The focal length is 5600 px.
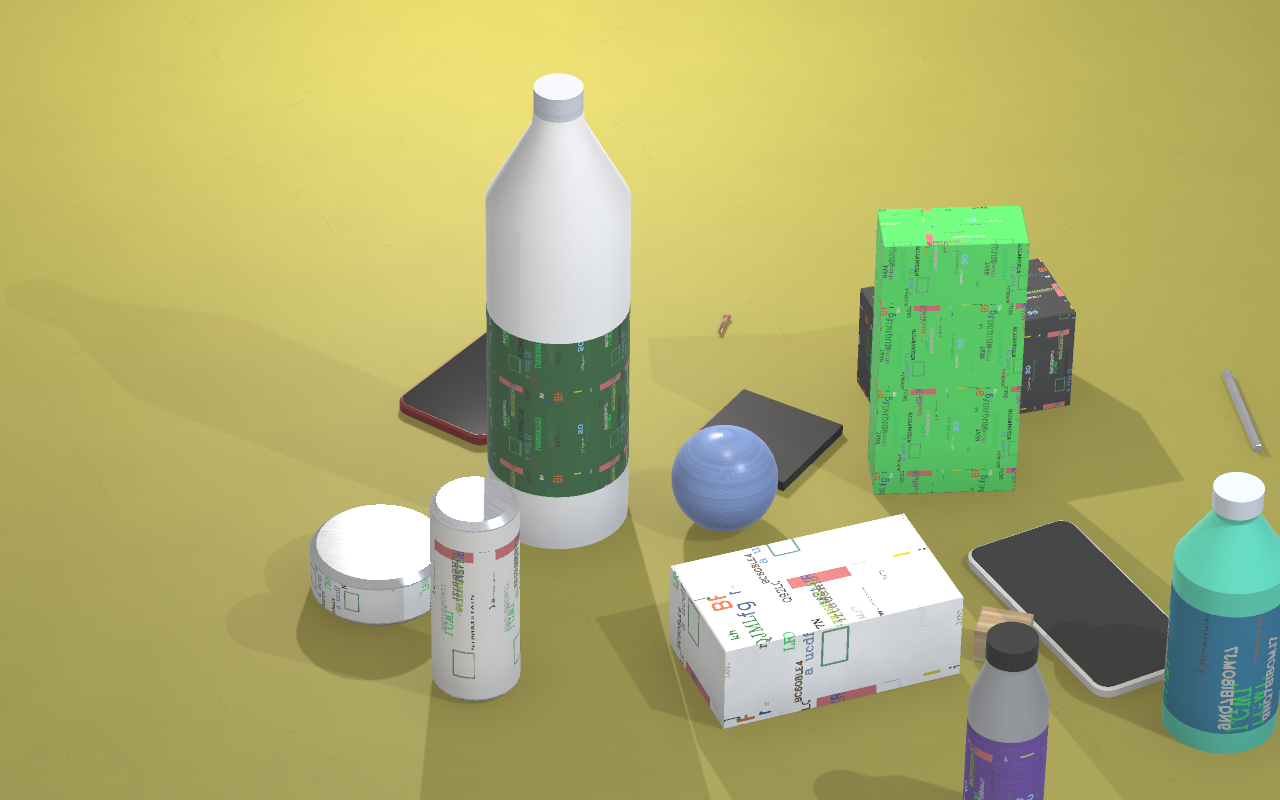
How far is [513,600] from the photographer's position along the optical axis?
10.895ft

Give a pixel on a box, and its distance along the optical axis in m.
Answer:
[947,349], 3.466 m

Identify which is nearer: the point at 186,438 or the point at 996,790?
the point at 996,790

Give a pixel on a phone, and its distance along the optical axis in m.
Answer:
(1078,605), 3.423 m

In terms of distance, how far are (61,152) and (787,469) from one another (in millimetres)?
616

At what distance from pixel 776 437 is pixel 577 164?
305 mm

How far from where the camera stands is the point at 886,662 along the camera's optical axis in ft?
10.996

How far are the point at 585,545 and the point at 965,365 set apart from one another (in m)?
0.261

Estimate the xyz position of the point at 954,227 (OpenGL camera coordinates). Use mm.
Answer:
(193, 106, -3436)

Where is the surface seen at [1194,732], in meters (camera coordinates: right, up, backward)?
(0.328, -0.197, -3.317)

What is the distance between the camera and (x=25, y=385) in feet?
11.865

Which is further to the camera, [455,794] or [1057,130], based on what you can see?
[1057,130]

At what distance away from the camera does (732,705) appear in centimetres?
332.5

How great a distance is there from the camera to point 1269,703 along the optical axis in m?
3.313

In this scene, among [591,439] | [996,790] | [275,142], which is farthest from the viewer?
[275,142]

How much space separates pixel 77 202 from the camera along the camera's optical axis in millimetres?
3792

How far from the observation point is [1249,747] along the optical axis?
10.898 ft

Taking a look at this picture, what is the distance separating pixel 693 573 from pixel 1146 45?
2.551ft

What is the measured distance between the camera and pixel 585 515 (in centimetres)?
346.8
